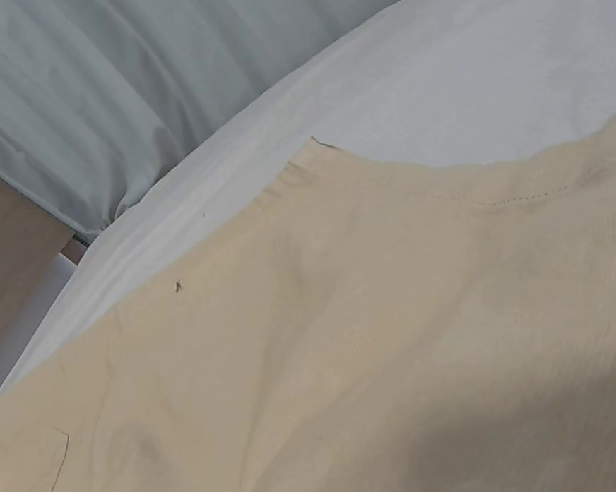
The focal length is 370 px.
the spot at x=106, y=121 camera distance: 102.0 cm
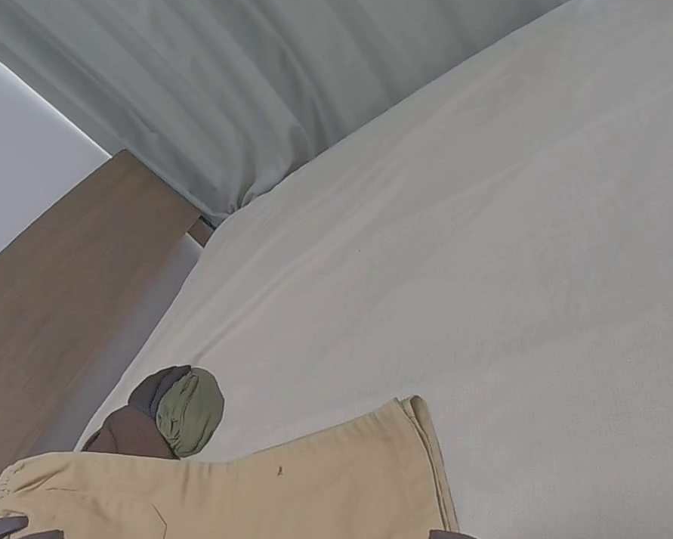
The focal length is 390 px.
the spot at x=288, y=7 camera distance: 100.1 cm
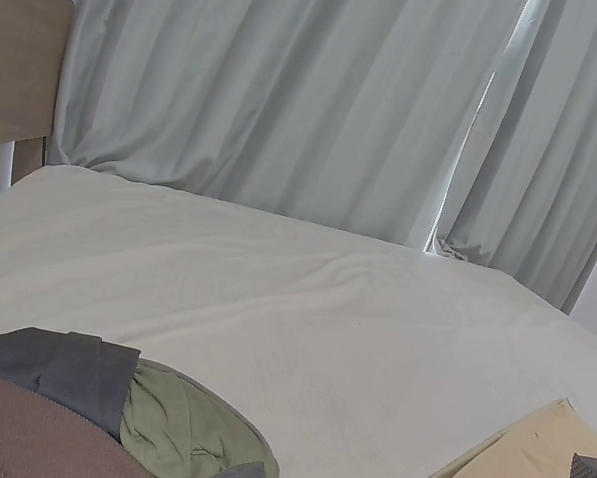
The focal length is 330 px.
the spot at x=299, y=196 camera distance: 121.1 cm
